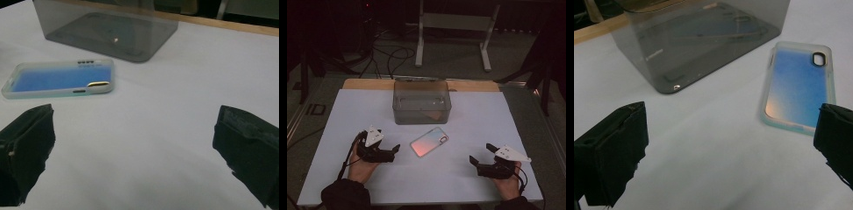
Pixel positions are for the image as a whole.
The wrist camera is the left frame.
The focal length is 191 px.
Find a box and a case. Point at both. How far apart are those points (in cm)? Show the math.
Box: at (108, 27), depth ≈ 27.3 cm
Case: at (60, 79), depth ≈ 26.7 cm
Gap across the image ≈ 10.1 cm
Depth gap = 27.3 - 26.7 = 0.6 cm
Distance = √(gap across the image² + depth gap²) = √(10.1² + 0.6²) = 10.1 cm
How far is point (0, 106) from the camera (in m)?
0.24
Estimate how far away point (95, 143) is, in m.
0.19
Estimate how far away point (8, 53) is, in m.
0.34
